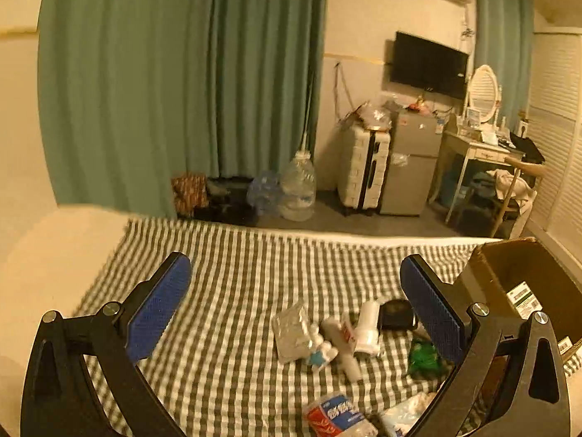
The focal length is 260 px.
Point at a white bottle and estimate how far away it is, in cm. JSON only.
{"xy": [299, 177], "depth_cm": 159.9}
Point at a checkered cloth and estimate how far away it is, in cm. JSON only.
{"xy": [214, 370], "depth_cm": 28.0}
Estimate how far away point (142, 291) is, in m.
0.08
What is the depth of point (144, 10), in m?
0.83
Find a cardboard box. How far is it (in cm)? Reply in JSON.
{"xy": [494, 258], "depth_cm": 35.5}
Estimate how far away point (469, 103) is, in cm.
172.8
